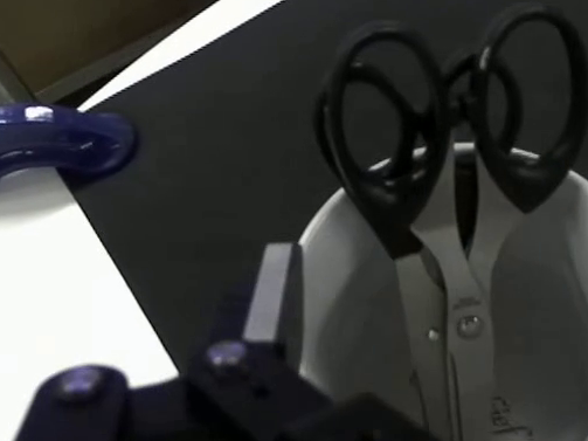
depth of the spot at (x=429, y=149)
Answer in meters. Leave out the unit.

0.185

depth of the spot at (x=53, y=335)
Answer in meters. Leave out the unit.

0.314

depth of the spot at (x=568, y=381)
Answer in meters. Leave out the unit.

0.231

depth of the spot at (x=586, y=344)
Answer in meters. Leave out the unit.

0.215

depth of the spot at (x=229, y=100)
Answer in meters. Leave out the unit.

0.352

